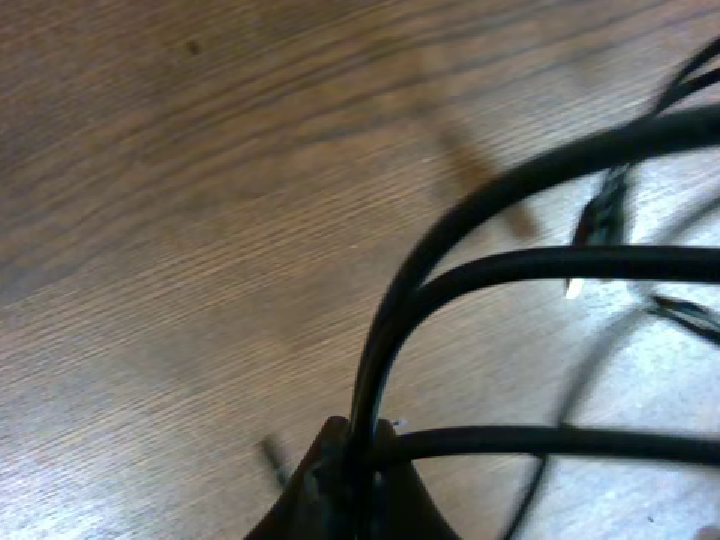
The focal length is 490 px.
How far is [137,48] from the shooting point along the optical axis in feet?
0.509

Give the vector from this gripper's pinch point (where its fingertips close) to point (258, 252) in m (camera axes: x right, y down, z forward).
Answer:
(-0.039, -0.040, 0.087)

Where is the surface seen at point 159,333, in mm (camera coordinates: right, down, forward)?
(-75, 24, 184)

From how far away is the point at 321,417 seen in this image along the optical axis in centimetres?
20.9

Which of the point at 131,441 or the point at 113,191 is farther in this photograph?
the point at 131,441

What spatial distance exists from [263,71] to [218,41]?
1.7 centimetres

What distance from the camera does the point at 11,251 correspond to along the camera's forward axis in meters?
0.165

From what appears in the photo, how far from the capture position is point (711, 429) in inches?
10.47

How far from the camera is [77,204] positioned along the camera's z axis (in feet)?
0.541

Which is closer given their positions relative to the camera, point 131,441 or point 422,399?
point 131,441

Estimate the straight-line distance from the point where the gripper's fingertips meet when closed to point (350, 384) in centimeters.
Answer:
11.3

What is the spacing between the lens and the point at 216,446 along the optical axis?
203mm

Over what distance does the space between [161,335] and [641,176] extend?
0.209 m

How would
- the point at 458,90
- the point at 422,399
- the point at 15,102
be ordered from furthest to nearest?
the point at 422,399 > the point at 458,90 > the point at 15,102

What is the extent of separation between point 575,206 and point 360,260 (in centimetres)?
9.7

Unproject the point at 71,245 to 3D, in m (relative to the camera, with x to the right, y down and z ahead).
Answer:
(-0.099, -0.008, 0.168)

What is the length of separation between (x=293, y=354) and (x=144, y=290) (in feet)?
0.201

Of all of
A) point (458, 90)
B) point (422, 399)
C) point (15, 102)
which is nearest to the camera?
point (15, 102)

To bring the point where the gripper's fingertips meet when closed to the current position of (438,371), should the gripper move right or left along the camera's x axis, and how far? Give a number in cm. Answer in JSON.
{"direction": "right", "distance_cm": 3.4}

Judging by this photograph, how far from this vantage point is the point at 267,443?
0.208 metres

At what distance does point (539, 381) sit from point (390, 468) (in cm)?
17.8

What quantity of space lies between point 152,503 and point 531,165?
0.691 ft

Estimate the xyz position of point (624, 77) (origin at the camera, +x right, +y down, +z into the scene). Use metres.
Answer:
(0.107, -0.078, 0.192)

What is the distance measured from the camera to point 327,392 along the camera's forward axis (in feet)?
0.676

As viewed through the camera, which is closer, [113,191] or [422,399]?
[113,191]

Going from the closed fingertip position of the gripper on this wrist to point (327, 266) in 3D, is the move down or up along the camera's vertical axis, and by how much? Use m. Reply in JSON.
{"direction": "up", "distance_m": 0.035}

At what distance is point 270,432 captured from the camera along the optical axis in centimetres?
20.7
